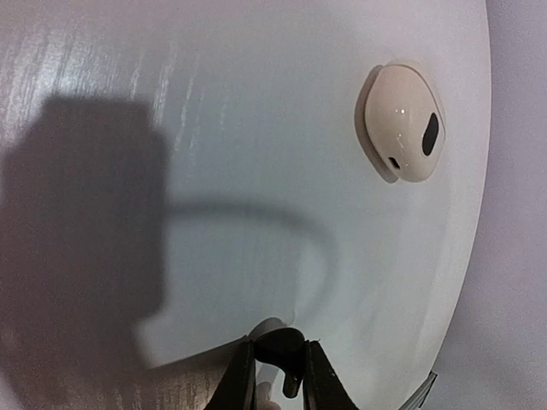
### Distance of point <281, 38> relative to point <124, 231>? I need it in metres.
about 0.071 m

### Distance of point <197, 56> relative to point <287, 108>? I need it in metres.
about 0.032 m

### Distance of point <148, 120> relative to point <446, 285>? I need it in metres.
about 0.311 m

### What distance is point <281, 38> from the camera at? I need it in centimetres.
about 8.0 cm

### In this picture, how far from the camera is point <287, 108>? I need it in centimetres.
about 8.7 cm

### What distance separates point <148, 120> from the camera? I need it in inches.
about 2.4 in

